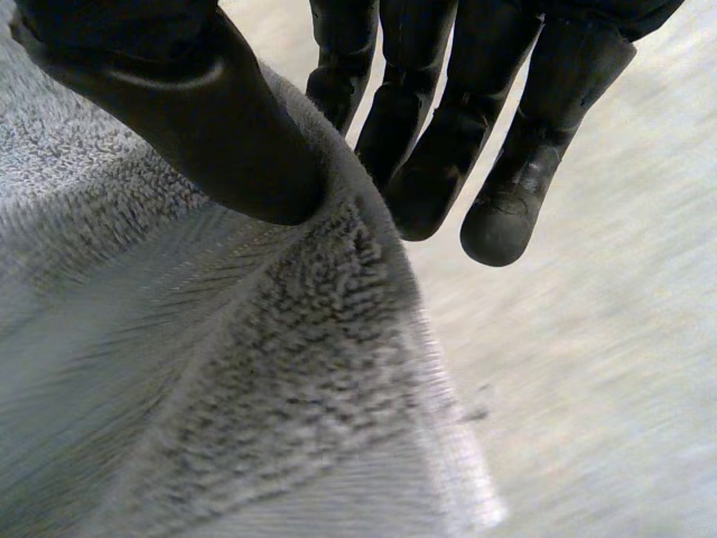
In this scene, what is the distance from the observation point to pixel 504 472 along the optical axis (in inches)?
22.04

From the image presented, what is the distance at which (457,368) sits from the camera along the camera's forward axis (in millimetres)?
575

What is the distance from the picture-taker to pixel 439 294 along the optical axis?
1.896 feet
